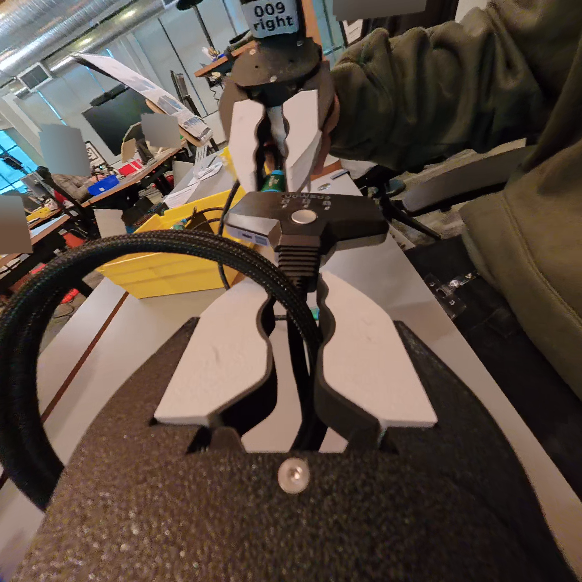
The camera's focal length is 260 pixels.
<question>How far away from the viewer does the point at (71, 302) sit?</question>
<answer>2943mm</answer>
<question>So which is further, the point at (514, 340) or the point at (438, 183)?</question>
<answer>The point at (438, 183)</answer>
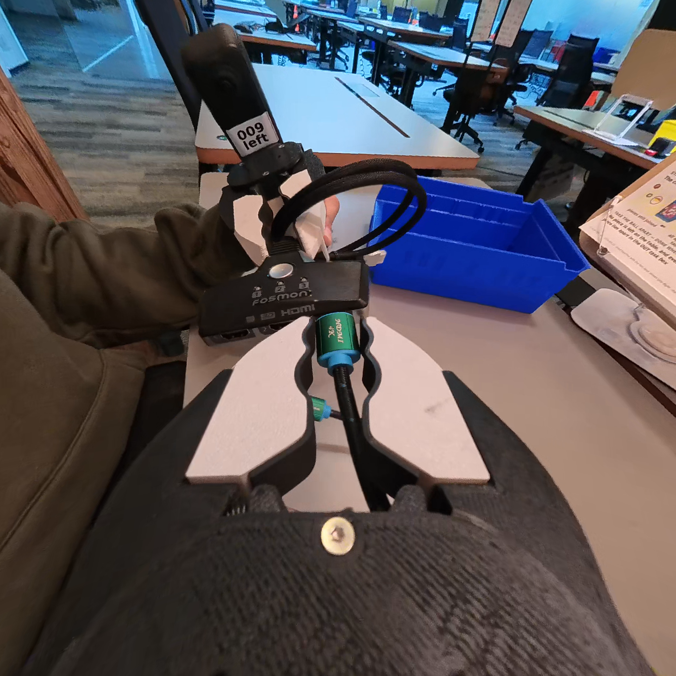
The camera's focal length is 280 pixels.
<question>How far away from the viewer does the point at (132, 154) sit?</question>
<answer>2352mm</answer>
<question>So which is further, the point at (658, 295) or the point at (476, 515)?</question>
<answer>The point at (658, 295)</answer>
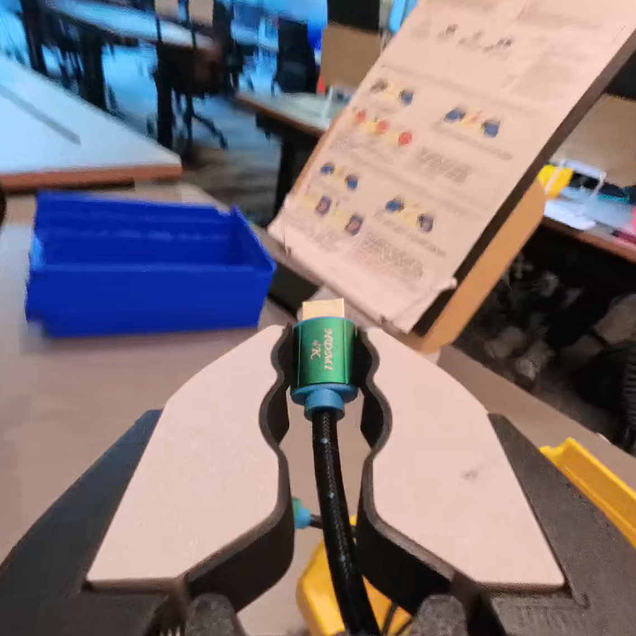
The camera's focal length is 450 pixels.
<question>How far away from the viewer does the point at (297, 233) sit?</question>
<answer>666mm</answer>
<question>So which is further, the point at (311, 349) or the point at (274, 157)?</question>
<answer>The point at (274, 157)</answer>
